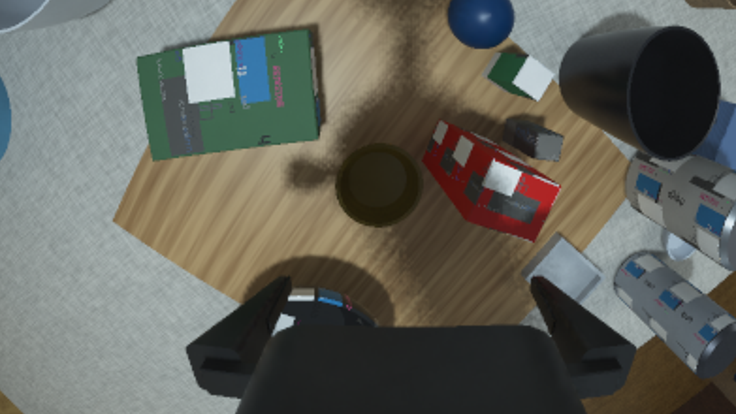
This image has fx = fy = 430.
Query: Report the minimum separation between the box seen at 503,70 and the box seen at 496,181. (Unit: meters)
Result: 0.04 metres
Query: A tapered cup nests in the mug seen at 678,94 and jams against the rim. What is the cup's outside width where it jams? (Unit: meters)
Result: 0.08 metres
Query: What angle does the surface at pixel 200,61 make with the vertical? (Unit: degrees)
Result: 90°
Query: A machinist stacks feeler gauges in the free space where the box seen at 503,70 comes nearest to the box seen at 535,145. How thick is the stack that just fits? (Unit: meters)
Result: 0.02 metres
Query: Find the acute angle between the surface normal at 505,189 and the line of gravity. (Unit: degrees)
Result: 0°
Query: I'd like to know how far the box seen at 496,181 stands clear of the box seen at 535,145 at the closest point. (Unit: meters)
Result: 0.01 metres
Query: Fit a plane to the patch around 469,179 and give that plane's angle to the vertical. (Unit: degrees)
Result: 0°
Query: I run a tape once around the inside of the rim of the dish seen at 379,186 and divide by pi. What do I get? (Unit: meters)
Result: 0.05 metres
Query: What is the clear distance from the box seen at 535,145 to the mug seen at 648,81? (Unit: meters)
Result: 0.03 metres
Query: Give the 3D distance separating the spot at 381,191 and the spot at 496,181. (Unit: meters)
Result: 0.12 metres
